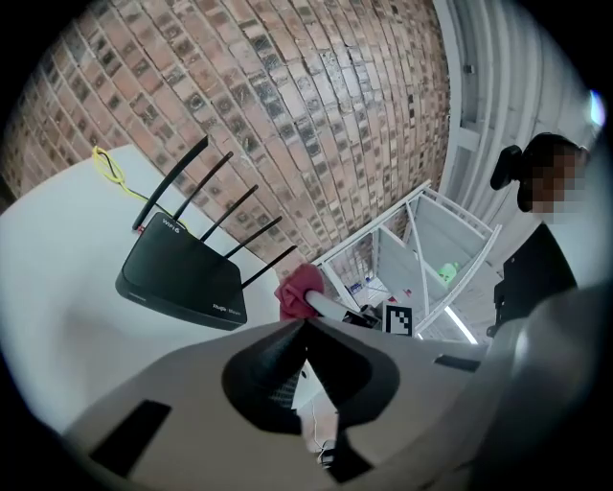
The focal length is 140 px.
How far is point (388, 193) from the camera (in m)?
0.824
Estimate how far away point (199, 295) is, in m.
0.217
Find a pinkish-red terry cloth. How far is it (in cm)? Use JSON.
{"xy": [307, 278], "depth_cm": 25.4}
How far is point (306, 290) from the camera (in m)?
0.249
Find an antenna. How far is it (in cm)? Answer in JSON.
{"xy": [203, 144], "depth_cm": 16.2}
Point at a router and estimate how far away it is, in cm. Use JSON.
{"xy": [203, 287], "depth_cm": 23.6}
